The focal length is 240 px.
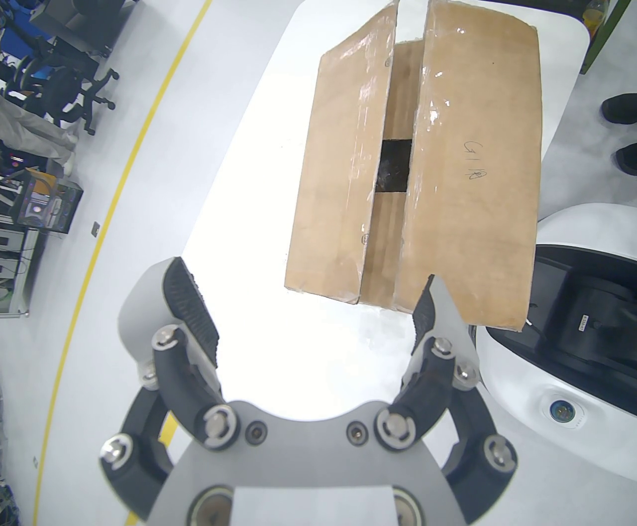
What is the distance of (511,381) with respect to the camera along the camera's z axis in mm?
532

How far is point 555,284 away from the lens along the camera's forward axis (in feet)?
1.910

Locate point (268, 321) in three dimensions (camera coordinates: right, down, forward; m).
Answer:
(-0.084, 0.117, 0.487)

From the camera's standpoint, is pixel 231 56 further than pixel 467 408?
Yes

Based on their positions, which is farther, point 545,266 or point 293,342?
point 545,266

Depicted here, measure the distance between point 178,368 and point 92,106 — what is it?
3.611 metres

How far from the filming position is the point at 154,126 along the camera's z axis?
1.776 m

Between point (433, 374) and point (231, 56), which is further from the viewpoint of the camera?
point (231, 56)

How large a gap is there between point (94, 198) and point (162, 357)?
9.138 feet

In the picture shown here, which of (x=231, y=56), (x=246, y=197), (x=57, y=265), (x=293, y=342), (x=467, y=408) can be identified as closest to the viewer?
(x=467, y=408)

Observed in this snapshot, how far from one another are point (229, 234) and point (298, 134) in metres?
0.269

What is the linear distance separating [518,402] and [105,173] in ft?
9.734

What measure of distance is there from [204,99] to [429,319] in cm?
202.1

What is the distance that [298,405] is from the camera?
1.452 feet

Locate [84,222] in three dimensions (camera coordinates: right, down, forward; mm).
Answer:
(-2052, -381, 2047)

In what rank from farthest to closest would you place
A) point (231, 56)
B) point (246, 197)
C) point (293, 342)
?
point (231, 56) → point (246, 197) → point (293, 342)

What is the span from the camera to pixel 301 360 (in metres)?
0.451

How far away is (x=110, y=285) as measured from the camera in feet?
5.797

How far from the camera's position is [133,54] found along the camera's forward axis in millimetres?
2128

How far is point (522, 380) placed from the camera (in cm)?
51.7

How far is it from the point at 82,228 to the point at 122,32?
7.166 ft

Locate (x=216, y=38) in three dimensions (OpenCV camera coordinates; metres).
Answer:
(-0.682, -1.634, 1.610)

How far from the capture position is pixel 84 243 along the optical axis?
2.005 meters
